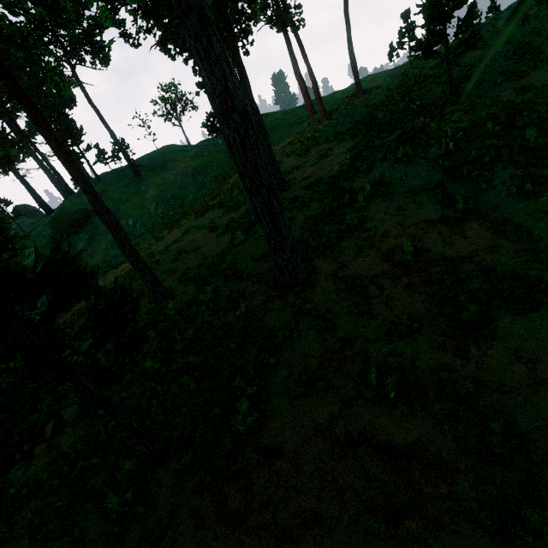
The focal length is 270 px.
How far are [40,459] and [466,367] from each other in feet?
34.9

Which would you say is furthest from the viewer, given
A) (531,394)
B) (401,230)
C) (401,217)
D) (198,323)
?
(401,217)

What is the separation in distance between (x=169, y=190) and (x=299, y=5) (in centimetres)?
2500

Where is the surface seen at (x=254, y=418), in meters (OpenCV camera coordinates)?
(-0.37, 2.73, 5.19)

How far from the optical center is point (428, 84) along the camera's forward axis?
18938 mm

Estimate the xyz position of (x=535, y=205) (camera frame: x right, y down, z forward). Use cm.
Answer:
(602, -157, 631)

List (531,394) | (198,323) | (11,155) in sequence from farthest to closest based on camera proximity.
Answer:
1. (11,155)
2. (198,323)
3. (531,394)

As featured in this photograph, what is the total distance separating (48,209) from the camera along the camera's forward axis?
54.1 metres

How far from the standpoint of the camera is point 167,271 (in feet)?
53.7

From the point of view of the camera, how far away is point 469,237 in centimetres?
696

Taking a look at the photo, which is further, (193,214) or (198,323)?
(193,214)

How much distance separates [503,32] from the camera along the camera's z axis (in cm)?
22

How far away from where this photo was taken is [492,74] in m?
15.7

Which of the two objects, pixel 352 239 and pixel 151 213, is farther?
pixel 151 213

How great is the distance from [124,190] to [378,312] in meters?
48.4

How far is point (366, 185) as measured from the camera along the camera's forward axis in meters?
11.7

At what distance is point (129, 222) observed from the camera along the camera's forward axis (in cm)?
3672

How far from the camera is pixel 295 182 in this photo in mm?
18984

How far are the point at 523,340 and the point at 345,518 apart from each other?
369cm

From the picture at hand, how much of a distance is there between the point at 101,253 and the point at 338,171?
3212cm

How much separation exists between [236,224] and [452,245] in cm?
1389

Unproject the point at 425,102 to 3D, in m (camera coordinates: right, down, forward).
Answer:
(9.80, -11.13, 17.77)

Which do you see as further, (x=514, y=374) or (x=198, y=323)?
(x=198, y=323)
